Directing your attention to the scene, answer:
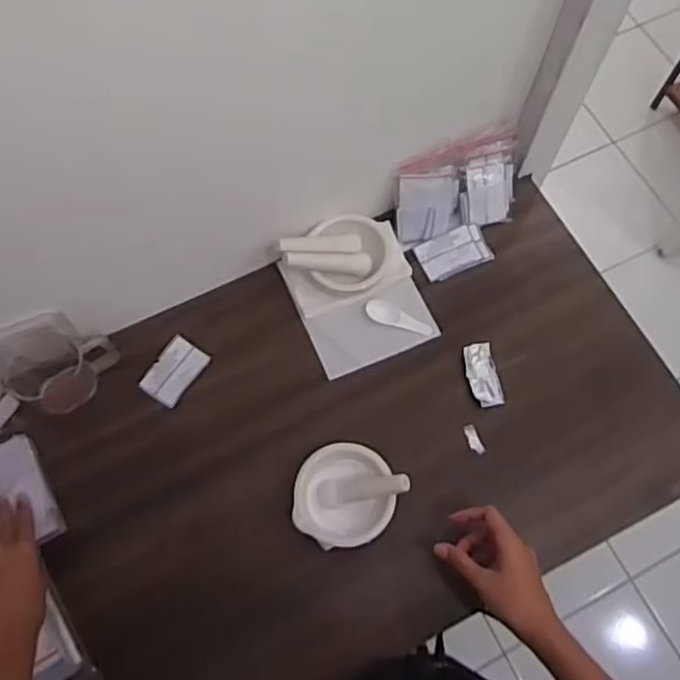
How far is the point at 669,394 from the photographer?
76.7 centimetres

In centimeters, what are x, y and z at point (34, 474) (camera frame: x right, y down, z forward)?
(-31.7, 14.0, 70.9)

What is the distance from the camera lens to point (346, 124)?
2.491ft

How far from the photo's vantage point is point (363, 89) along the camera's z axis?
73.8 centimetres

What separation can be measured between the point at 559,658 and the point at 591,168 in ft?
4.832

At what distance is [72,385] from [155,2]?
413 millimetres

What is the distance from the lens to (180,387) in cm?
78.6

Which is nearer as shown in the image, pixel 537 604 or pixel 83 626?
pixel 537 604

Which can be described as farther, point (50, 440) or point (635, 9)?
point (635, 9)

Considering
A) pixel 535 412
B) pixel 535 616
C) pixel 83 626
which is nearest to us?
pixel 535 616

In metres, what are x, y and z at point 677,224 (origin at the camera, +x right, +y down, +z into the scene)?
(0.854, -0.293, 1.725)

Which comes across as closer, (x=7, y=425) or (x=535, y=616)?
(x=535, y=616)

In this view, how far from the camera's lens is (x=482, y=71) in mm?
728

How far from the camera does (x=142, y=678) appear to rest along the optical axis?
0.680 metres

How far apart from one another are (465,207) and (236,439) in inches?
15.49

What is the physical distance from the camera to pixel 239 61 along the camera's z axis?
696 millimetres

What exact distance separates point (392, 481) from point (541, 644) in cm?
19.3

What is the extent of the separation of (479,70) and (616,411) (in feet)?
1.304

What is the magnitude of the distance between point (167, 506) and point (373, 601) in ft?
0.808

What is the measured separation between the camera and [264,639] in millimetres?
717

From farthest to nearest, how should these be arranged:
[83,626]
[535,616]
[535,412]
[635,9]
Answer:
[635,9] → [535,412] → [83,626] → [535,616]

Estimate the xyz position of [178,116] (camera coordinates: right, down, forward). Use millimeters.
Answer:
(-166, -229, 701)

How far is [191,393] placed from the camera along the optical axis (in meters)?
0.784
